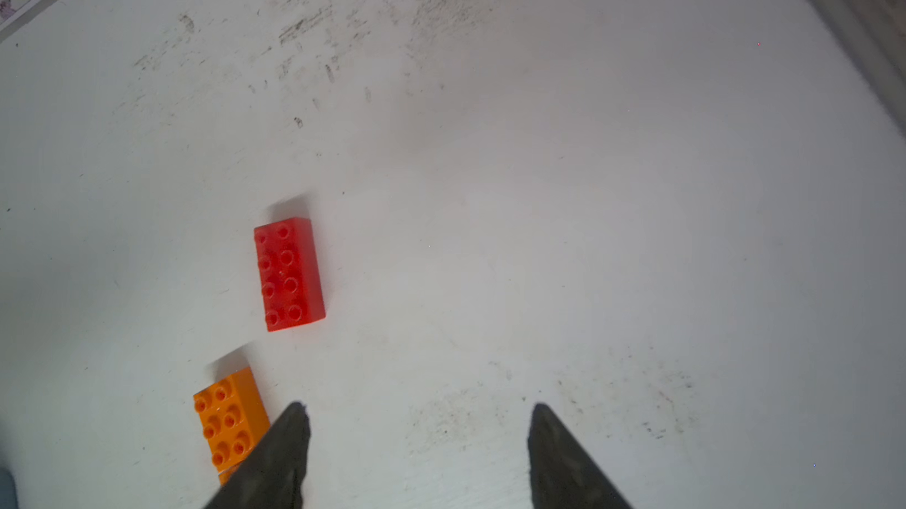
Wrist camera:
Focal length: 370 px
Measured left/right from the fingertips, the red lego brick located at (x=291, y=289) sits 7.7 cm to the left.
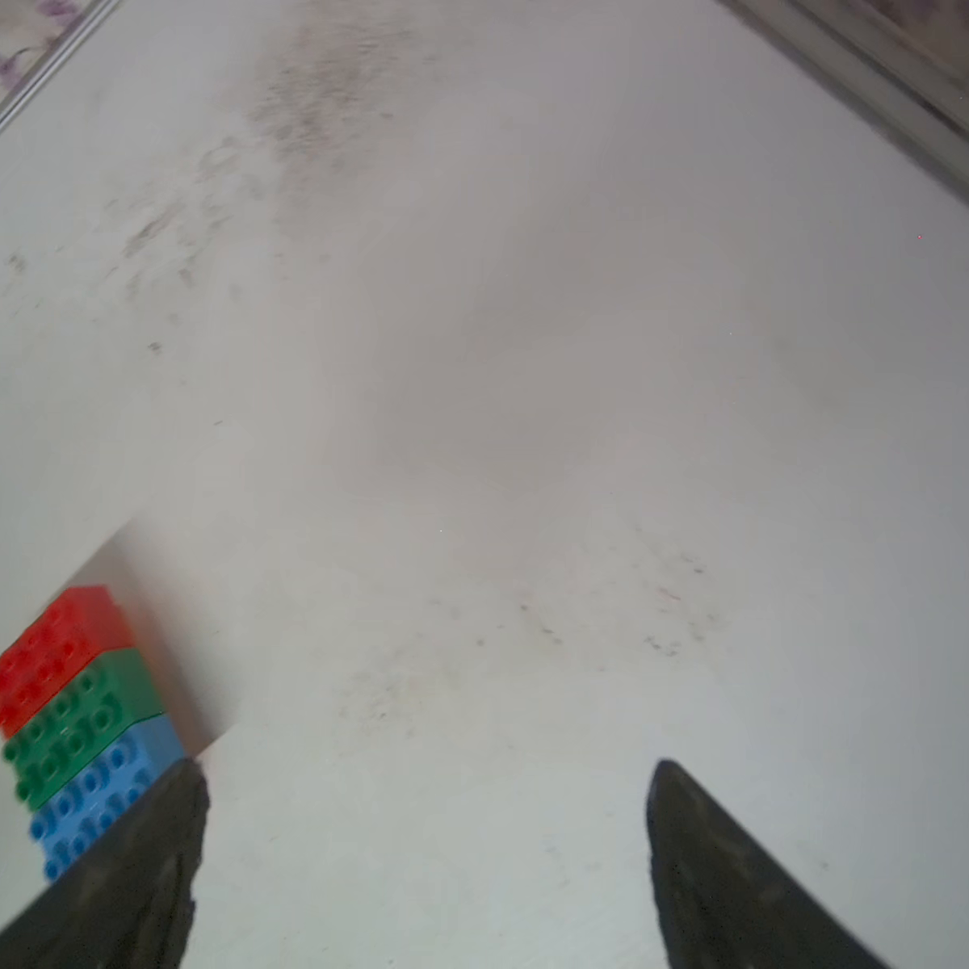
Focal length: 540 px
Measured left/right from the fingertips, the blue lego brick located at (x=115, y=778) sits 12.0 cm to the left.
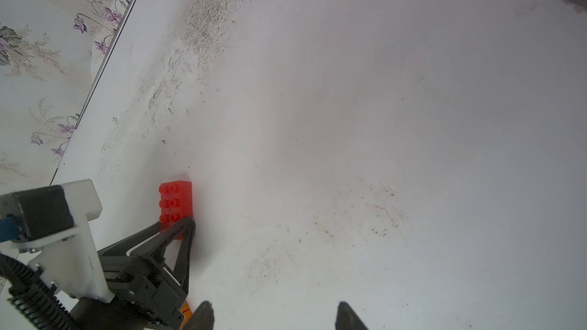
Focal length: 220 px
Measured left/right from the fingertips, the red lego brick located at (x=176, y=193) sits 11.3 cm to the left.
